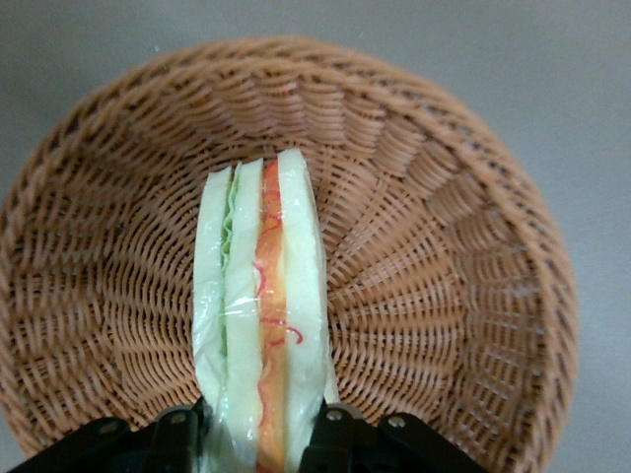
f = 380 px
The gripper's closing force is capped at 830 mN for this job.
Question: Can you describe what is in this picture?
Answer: A black gripper is at a wrapped white-bread sandwich with green and orange fillings, over a round brown basket on a grey surface.

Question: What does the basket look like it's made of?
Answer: It looks like woven wicker or a similar rattan-like material.

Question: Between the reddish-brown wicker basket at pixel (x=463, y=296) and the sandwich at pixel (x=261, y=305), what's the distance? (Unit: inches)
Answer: Roughly 5.3 inches.

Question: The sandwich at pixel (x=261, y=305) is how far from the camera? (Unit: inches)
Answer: Roughly 5.1 inches.

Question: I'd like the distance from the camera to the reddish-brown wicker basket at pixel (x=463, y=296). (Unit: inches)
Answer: Roughly 8.5 inches.

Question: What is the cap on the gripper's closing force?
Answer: The closing force is capped at 830 mN.

